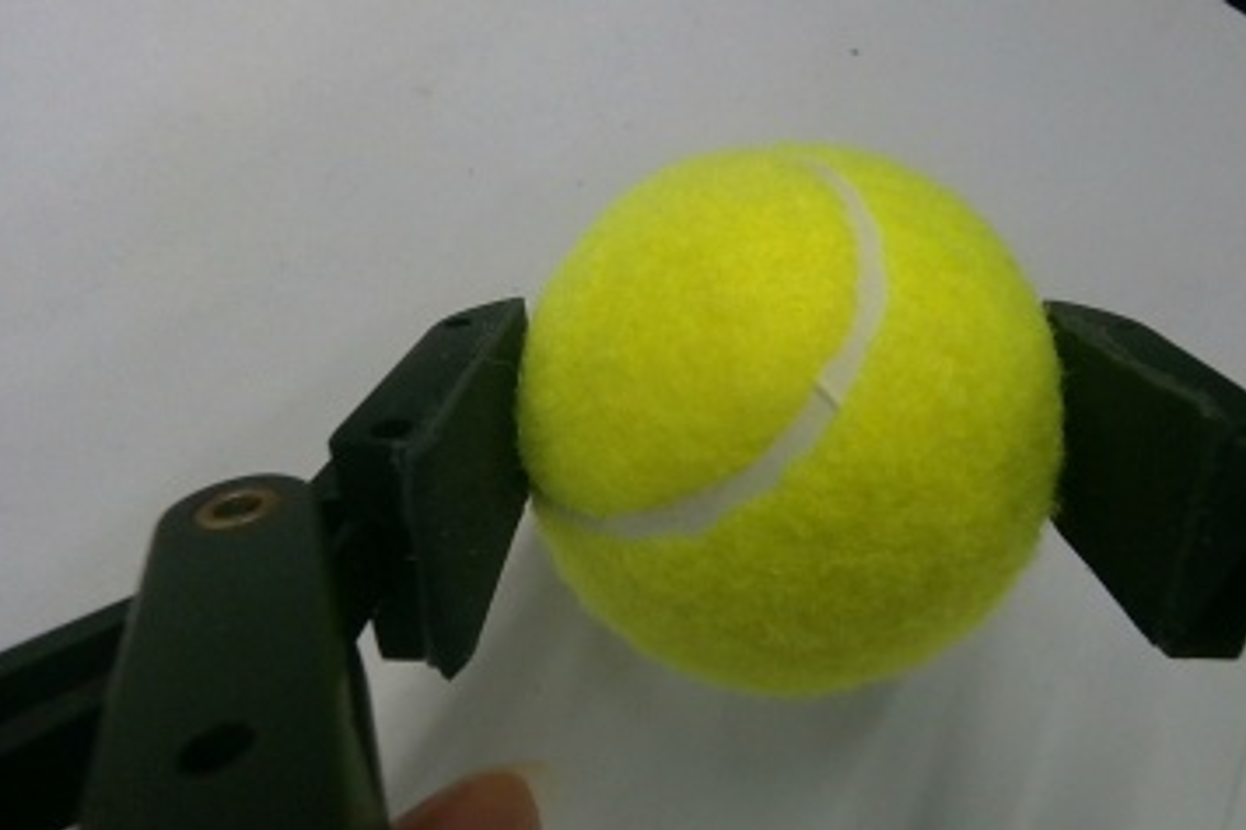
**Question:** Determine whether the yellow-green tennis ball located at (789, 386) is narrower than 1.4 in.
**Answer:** no

